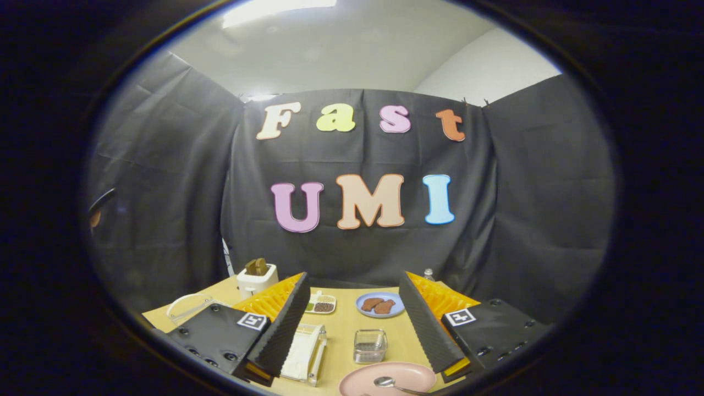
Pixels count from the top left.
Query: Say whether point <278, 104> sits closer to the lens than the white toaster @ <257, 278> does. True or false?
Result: False
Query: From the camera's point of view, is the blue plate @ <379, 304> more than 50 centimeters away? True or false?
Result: True
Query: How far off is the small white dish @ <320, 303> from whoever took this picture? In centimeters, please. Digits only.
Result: 62.9
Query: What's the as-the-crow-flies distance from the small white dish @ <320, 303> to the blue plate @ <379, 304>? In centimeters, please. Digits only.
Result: 24.0
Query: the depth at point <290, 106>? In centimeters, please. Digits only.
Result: 103.3
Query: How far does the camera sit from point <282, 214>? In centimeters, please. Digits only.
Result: 95.2
